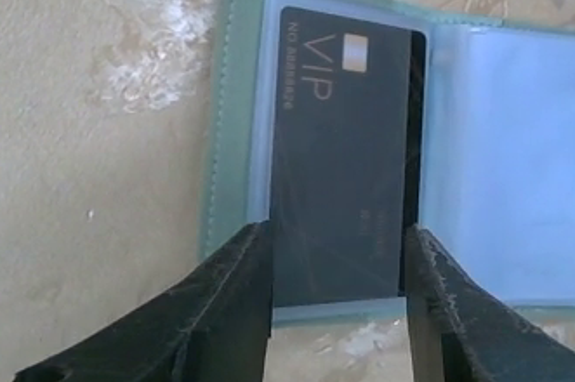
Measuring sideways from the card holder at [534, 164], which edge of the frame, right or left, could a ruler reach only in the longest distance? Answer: left
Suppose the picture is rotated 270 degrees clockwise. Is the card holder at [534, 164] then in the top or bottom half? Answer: top
